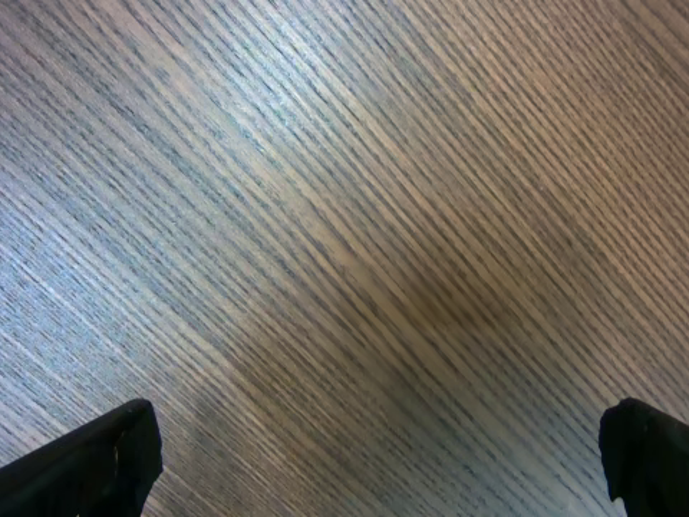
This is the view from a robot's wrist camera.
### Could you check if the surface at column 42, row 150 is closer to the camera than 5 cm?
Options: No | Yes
No

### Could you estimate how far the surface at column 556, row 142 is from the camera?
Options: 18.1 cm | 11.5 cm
11.5 cm

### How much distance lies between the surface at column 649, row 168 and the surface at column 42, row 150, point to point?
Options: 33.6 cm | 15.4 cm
15.4 cm

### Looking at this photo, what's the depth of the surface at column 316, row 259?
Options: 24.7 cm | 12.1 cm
12.1 cm

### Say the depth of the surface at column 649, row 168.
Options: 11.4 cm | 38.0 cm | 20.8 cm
11.4 cm

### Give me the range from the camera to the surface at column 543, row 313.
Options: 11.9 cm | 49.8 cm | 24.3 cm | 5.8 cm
11.9 cm

